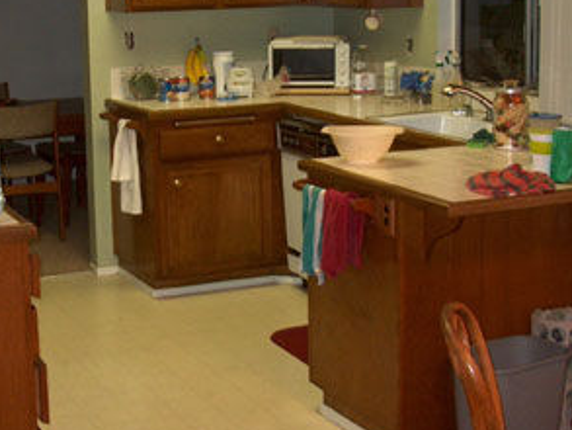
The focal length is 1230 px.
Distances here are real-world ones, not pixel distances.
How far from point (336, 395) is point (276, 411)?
0.90 ft

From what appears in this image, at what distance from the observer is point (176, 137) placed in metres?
5.89

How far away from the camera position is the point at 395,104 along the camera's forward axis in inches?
232

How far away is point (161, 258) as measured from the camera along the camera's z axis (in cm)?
599

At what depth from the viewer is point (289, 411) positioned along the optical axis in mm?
4509

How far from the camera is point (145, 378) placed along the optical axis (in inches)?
194

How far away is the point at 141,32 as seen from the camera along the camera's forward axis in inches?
253

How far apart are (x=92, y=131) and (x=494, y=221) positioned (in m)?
2.97

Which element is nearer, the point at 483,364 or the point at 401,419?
the point at 483,364

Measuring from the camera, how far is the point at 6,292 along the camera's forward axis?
3.39m

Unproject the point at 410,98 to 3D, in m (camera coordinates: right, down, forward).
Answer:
(0.61, -0.57, 6.00)

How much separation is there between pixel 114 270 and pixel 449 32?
7.06ft

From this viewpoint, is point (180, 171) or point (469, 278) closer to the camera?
point (469, 278)

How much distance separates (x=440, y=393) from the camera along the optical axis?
4006 mm

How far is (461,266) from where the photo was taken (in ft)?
13.0

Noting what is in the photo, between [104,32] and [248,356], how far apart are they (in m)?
2.07

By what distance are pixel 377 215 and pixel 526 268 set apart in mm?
551

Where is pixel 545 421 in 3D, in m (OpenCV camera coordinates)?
(0.78, 0.62, 3.79)

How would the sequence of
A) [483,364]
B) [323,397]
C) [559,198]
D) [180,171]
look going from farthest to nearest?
1. [180,171]
2. [323,397]
3. [559,198]
4. [483,364]

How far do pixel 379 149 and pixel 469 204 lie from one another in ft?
1.97

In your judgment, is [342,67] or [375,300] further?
[342,67]

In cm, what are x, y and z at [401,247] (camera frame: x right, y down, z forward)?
(36, 10, 383)

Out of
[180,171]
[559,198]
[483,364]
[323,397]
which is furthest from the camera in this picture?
[180,171]
